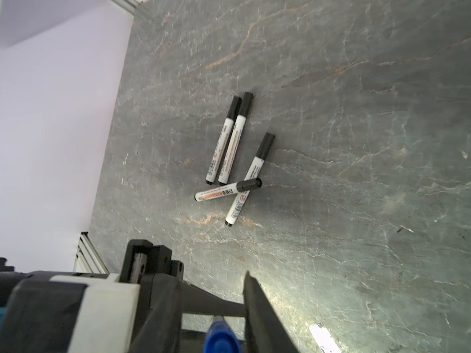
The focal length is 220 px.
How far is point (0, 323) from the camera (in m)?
0.077
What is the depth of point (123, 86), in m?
0.662
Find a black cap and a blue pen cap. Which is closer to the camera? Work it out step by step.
Black cap: at (262, 153), depth ≈ 29.2 cm
Blue pen cap: at (223, 350), depth ≈ 8.0 cm
Depths: 8.0 < 29.2
Closer to the camera: blue pen cap
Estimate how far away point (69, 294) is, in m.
0.084
